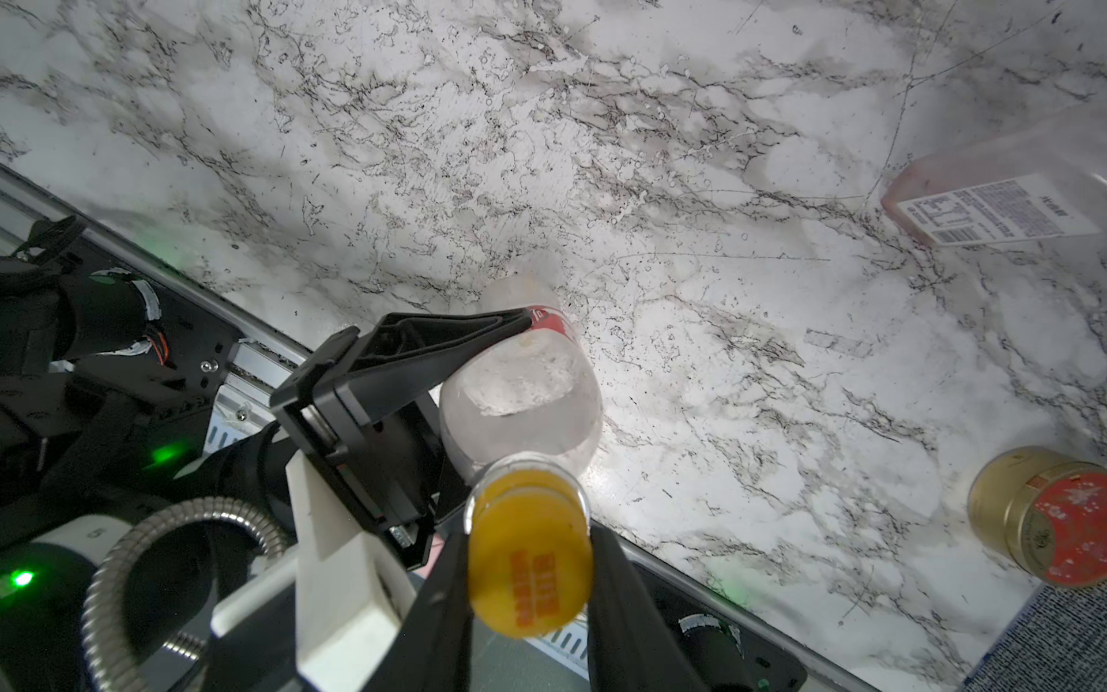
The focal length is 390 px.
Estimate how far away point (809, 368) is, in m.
0.337
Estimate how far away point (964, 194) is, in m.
0.256
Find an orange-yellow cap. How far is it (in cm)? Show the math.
Location: (528, 537)
Edge pixels: (469, 553), (591, 553)
Apparent span = 591 - 469 = 122 px
True span ~ 2.5 cm
Depth = focal length * true span / apparent span = 390 * 2.5 / 122 = 8.0 cm
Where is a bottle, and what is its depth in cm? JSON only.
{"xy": [978, 210], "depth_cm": 25.9}
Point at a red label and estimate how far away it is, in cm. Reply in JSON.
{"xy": [539, 318], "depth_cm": 17.4}
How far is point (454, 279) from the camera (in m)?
0.336
